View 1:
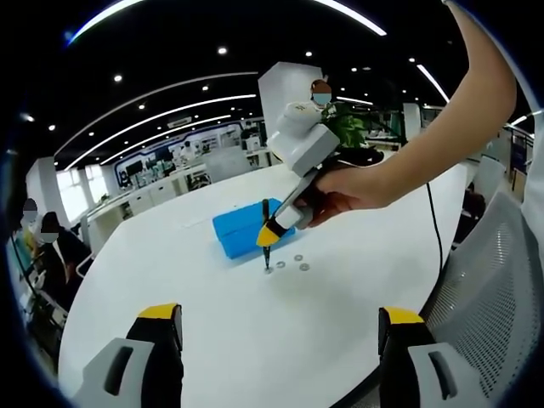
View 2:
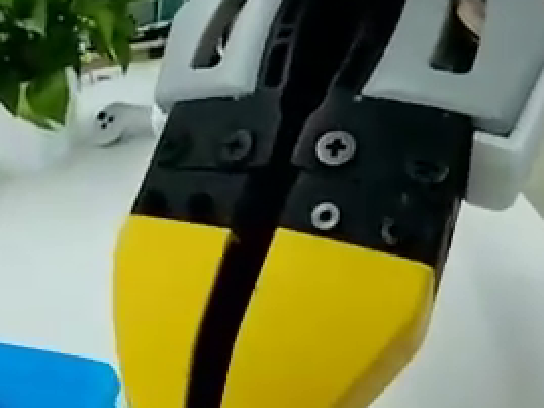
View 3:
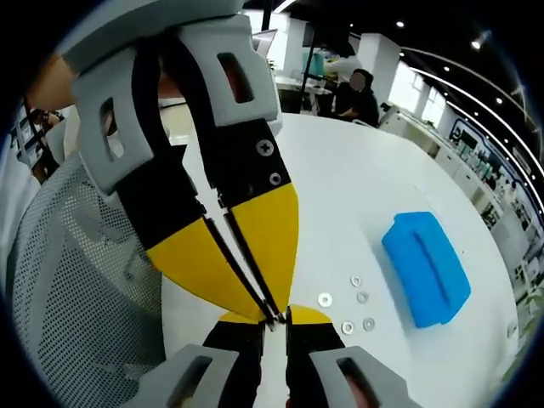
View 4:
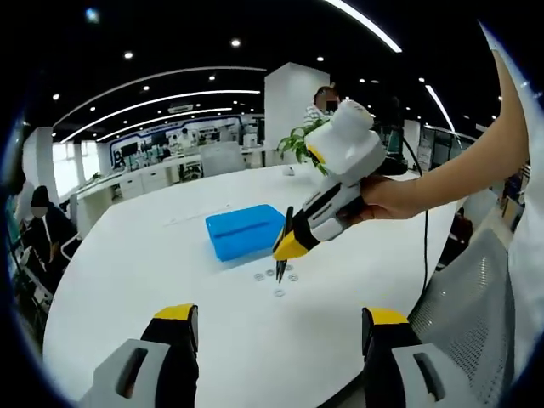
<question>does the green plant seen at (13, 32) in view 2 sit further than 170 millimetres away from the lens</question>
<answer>Yes.</answer>
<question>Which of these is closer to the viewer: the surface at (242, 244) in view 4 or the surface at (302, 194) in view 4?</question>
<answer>The surface at (242, 244) in view 4.</answer>
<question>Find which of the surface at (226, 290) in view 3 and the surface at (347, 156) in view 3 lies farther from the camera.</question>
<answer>The surface at (347, 156) in view 3.</answer>
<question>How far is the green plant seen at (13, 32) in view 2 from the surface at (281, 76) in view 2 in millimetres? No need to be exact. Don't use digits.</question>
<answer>Five hundred three millimetres.</answer>
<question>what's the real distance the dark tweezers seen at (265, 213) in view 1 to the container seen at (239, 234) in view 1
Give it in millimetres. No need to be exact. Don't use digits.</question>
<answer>Ninety-seven millimetres.</answer>
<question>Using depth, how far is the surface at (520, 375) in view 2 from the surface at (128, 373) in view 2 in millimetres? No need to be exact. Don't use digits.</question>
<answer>Two hundred fifteen millimetres.</answer>
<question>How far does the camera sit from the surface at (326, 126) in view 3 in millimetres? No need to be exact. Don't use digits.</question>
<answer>Five hundred sixty-three millimetres.</answer>
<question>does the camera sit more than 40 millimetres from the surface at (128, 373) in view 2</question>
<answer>Yes.</answer>
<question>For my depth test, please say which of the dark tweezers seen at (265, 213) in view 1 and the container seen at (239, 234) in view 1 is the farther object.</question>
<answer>The container.</answer>
